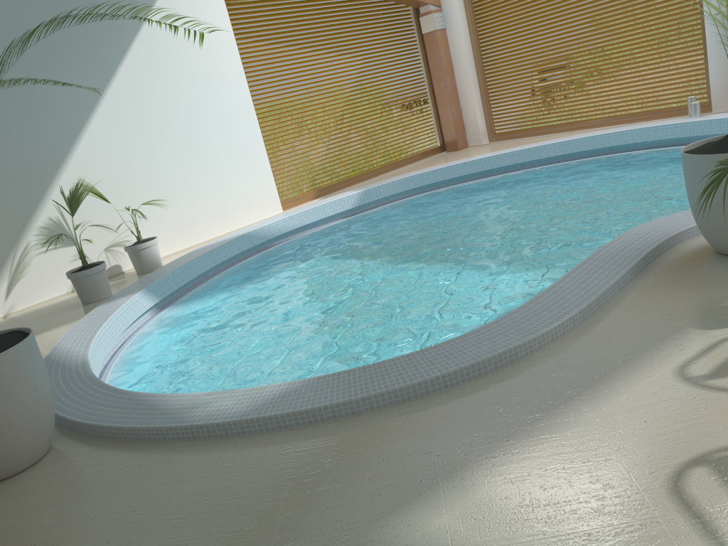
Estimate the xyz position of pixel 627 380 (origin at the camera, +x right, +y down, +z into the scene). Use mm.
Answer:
(1126, 460, 2695)

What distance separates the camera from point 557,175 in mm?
8677

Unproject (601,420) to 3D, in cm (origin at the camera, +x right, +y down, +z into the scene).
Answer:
(93, 58, 246)

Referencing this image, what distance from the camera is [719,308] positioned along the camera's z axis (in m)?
3.13

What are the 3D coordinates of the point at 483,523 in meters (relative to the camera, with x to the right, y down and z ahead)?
(0.39, 0.82, 2.07)

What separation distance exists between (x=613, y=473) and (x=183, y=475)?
1805mm

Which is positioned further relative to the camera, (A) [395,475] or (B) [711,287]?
(B) [711,287]

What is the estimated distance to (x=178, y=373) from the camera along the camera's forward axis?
482cm

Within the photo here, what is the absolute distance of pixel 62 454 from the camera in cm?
333

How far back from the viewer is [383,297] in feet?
17.7

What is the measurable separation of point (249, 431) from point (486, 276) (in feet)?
9.34

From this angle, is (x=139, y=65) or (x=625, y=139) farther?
(x=625, y=139)

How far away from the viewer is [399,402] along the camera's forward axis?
9.80 ft

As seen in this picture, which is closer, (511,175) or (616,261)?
(616,261)

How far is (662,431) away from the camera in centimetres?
231

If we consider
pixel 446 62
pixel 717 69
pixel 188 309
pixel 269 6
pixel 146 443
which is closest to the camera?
pixel 146 443

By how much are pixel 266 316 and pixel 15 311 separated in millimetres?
3405

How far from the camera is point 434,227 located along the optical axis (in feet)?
24.4

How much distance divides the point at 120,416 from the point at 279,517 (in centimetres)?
148

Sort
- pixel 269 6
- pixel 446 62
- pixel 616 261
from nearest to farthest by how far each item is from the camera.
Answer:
pixel 616 261, pixel 269 6, pixel 446 62

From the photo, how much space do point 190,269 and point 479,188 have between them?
4318 mm

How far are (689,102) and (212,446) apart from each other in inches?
331

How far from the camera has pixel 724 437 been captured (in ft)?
7.18
